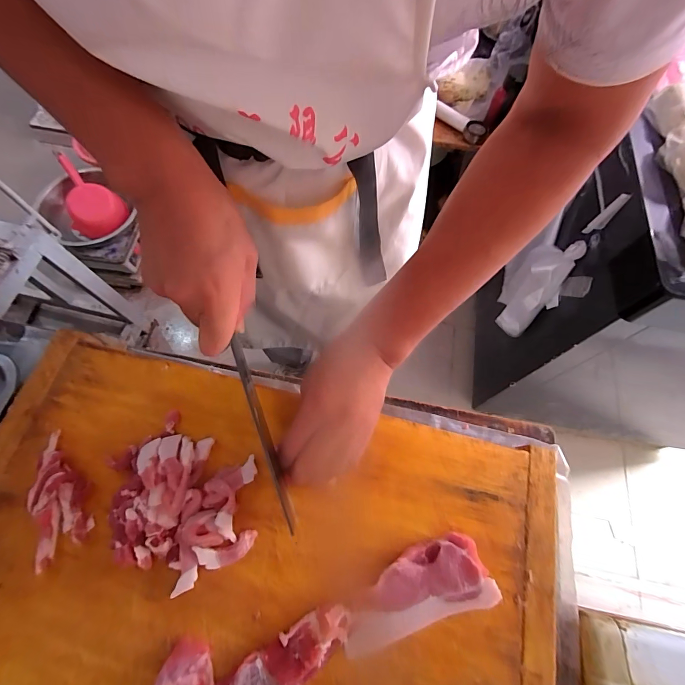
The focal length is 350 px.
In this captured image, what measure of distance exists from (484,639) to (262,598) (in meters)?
0.20

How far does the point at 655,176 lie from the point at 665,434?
3.894ft

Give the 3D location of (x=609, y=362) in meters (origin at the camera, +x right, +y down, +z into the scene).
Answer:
(1.074, 0.081, 1.423)

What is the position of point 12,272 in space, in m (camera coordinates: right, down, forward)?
(-0.824, -0.175, 0.882)

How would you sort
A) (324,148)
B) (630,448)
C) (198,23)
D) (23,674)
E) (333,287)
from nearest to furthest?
(198,23) → (324,148) → (23,674) → (333,287) → (630,448)

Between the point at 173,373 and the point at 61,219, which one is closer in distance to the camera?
the point at 173,373

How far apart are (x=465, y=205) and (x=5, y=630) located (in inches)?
21.84

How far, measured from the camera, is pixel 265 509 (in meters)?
0.35

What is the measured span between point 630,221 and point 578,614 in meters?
0.57

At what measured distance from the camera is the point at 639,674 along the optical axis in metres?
0.32

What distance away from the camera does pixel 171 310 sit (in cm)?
139.9

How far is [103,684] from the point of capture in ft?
0.99

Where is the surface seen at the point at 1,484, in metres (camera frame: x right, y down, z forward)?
(-0.344, 0.144, 0.357)

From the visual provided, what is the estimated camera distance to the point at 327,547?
13.50 inches

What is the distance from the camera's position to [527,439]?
0.43m

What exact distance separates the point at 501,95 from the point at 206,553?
4.358 ft

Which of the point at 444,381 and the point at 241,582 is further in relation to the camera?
the point at 444,381

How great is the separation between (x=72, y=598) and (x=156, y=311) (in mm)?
1226

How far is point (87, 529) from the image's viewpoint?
341mm

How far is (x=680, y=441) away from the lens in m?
1.31

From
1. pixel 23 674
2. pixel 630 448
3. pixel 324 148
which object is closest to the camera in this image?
pixel 324 148

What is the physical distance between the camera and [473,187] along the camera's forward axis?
1.012ft
